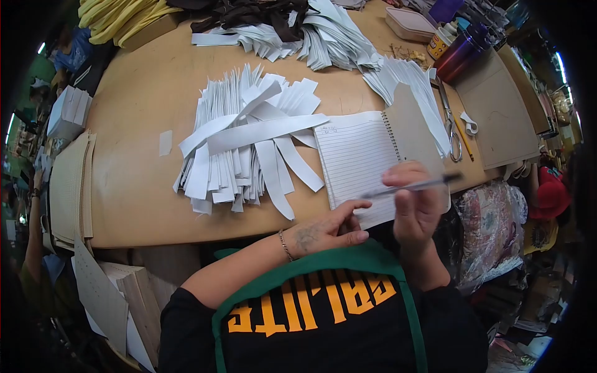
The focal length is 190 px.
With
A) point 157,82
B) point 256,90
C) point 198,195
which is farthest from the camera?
point 157,82

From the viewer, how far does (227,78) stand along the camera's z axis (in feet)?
0.964

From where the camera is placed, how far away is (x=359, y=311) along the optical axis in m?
0.166

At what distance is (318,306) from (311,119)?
28.4 centimetres

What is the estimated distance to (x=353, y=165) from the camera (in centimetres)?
30.9

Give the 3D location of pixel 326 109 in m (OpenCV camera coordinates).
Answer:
(0.056, -0.151, 0.331)

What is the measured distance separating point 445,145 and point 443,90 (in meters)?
0.210

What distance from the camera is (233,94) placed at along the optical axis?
286 mm

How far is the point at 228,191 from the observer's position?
257 mm

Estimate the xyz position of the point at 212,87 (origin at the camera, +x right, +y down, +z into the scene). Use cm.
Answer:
(-15.4, -18.8, 28.8)

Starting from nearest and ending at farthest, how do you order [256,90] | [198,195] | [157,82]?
[198,195] → [256,90] → [157,82]

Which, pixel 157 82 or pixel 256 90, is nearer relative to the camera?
pixel 256 90

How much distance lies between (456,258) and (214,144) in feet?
2.256

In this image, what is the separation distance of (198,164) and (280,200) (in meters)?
0.138

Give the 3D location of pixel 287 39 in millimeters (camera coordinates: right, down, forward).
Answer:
(-19, -309, 301)

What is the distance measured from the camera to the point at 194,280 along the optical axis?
22.4 cm

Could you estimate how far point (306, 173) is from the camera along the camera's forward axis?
0.307m

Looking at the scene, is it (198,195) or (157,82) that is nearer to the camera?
(198,195)

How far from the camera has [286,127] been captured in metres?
0.298

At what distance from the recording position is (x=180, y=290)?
0.703ft

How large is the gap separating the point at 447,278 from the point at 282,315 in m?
0.272

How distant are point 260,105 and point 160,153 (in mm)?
232
